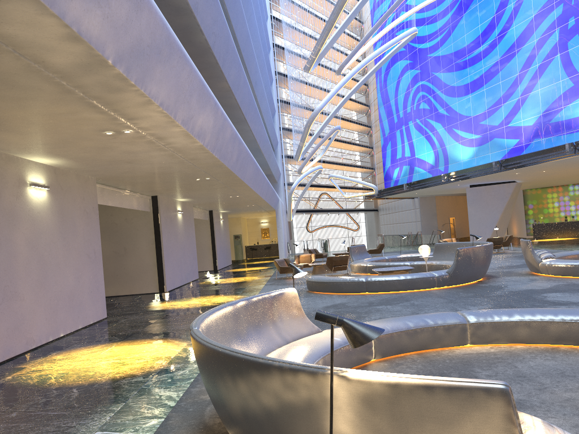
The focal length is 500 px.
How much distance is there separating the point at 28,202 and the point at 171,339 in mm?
3636

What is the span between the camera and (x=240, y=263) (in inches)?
1384

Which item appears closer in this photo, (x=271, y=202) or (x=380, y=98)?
(x=271, y=202)

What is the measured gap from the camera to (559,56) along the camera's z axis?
2435 centimetres

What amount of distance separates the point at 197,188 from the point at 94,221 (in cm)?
505

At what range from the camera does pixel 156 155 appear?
32.6 ft

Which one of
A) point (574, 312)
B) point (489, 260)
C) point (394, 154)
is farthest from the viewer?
point (394, 154)

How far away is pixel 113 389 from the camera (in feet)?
19.5

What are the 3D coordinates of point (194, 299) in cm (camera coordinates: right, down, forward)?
(-278, 193, 1469)

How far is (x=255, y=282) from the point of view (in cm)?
1865

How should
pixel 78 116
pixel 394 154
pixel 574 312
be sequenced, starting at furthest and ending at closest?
pixel 394 154, pixel 78 116, pixel 574 312

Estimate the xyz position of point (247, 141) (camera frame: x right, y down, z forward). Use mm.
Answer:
(-2206, -4850, 26246)

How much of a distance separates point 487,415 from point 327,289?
1132 centimetres

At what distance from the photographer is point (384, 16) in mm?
22586

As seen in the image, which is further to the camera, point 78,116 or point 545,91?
point 545,91

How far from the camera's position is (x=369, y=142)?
61.4 metres

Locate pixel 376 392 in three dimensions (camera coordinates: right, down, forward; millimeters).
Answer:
(395, 716, 2265)

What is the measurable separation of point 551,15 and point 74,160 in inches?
965

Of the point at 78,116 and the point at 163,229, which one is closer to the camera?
the point at 78,116

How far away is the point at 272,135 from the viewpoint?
35791 millimetres

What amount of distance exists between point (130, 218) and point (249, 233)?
27675mm

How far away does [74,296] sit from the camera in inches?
420

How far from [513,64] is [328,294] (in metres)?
21.0
